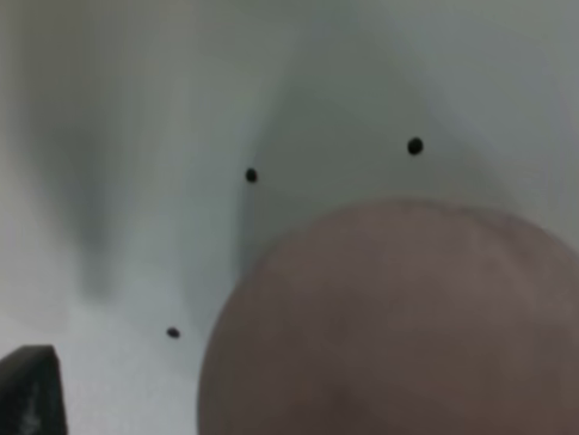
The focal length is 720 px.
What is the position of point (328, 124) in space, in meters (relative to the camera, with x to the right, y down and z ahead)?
(0.007, -0.017, 0.130)

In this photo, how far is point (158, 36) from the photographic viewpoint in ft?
0.426

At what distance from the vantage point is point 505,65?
125mm

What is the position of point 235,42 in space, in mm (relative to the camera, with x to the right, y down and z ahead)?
(-10, -31, 129)

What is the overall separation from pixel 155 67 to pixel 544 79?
69 mm

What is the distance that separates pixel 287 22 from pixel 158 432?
0.083 m

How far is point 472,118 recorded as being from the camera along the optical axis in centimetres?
12.8

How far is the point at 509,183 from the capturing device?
0.424 ft

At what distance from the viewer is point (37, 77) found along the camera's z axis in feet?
0.438

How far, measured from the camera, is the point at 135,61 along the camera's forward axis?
0.430 feet

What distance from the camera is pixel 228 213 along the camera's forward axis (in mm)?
135

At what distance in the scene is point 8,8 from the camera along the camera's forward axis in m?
0.131

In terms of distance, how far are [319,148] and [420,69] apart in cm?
2.3

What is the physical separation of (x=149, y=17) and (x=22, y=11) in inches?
0.91
